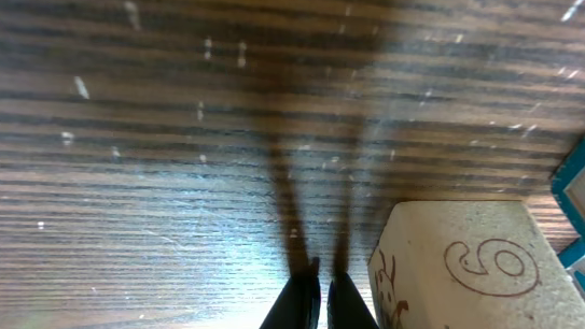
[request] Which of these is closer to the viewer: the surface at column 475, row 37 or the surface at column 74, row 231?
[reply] surface at column 475, row 37
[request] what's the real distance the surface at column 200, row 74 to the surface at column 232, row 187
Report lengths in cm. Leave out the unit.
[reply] 2.4
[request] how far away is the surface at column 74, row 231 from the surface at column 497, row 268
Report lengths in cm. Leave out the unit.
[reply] 8.3
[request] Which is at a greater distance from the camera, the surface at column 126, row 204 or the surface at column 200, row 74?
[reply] surface at column 126, row 204
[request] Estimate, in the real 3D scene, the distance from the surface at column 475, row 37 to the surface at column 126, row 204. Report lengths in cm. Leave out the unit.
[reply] 6.5
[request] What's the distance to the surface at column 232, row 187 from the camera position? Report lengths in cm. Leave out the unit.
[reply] 6.6
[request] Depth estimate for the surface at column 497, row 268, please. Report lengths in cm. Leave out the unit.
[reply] 6.1
